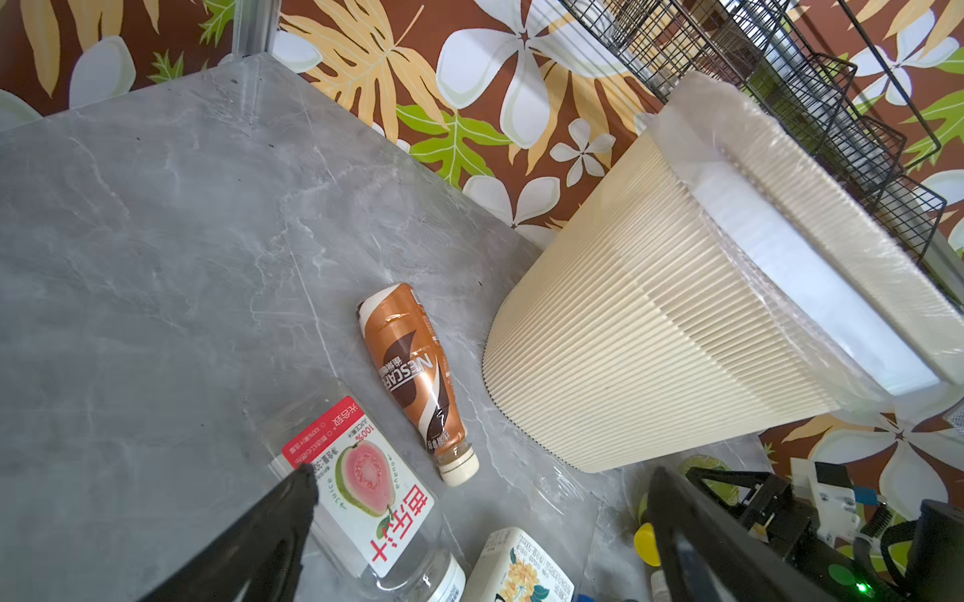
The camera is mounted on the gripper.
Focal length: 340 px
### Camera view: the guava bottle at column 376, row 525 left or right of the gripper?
Left

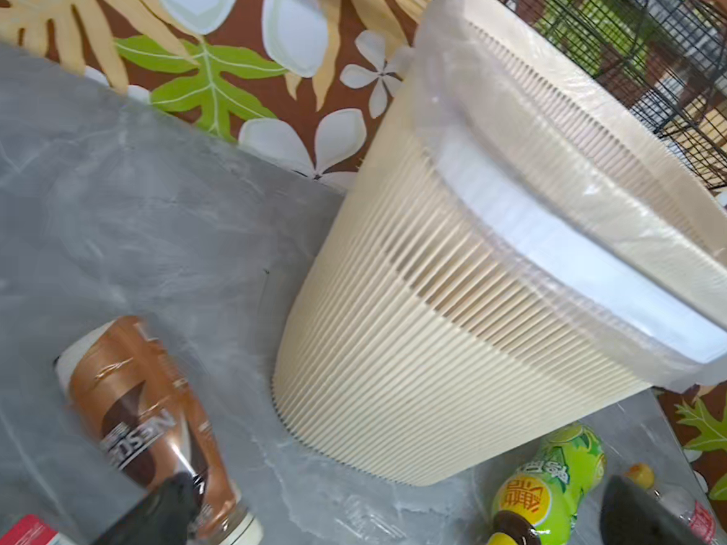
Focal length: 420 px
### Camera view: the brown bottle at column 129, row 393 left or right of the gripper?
Left

